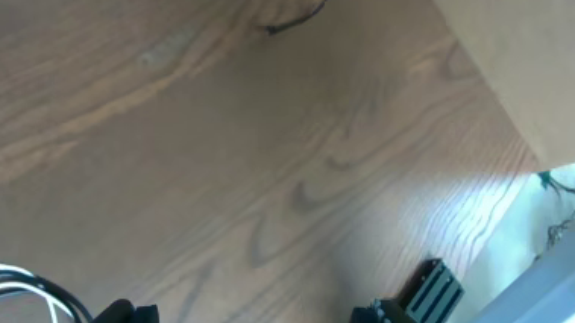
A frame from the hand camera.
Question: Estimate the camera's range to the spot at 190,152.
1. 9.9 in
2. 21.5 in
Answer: 2.

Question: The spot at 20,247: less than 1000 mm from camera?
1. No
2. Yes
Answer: 2.

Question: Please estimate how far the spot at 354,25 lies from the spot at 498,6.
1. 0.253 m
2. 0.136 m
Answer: 1.

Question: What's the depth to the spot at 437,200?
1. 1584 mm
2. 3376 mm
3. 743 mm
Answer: 3.

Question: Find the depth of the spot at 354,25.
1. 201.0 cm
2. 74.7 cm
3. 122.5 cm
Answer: 2.

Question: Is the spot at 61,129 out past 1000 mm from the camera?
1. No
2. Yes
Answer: 1.

